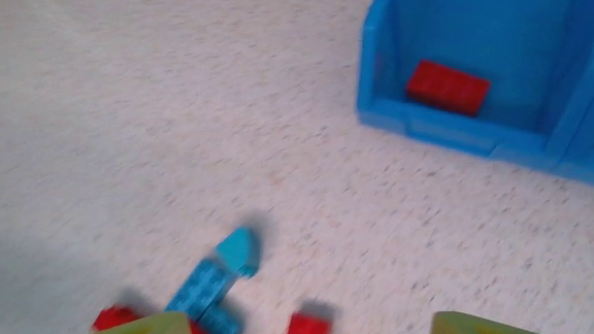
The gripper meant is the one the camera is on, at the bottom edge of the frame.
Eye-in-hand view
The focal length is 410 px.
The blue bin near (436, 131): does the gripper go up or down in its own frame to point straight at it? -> down
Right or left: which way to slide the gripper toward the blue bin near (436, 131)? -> right
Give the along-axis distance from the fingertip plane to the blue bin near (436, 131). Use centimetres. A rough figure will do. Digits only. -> 23
